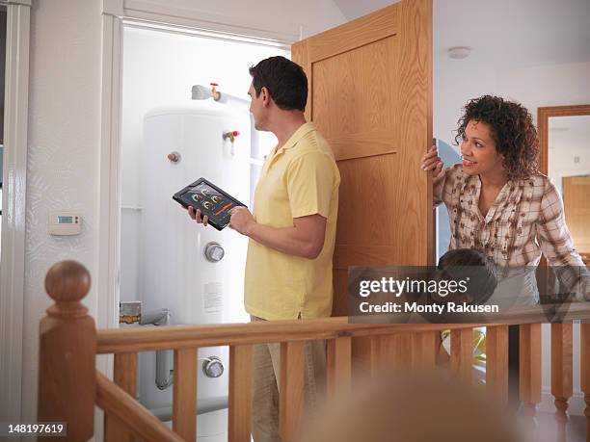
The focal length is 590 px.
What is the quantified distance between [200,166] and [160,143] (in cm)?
27

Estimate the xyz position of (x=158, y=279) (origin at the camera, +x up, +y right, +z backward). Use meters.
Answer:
(-0.33, -0.76, -3.33)

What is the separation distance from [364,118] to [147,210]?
1.66 metres

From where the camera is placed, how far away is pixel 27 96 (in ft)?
8.11

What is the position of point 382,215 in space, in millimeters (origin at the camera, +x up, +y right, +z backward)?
(20, 307, -2090)

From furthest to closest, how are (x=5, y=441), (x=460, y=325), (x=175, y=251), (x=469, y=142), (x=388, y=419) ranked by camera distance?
(x=175, y=251), (x=5, y=441), (x=469, y=142), (x=460, y=325), (x=388, y=419)

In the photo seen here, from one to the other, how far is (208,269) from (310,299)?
155cm

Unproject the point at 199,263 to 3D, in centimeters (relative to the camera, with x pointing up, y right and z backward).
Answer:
(-23, -53, -328)

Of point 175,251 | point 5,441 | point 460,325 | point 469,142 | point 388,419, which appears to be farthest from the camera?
point 175,251

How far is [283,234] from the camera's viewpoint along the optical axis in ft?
5.74

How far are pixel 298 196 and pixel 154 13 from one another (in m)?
1.40

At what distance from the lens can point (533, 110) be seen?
165 inches

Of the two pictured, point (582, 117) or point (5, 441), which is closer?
point (5, 441)

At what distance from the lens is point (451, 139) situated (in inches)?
173

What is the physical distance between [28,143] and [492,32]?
8.53 feet

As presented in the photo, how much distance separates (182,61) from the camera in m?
3.97

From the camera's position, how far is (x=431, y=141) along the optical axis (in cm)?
193

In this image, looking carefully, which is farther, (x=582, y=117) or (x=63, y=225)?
(x=582, y=117)

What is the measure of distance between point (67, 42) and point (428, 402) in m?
2.49

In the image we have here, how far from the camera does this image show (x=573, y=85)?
13.5 ft

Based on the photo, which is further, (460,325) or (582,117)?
(582,117)

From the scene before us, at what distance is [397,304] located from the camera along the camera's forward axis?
5.16 ft

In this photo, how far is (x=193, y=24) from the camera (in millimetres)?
2732
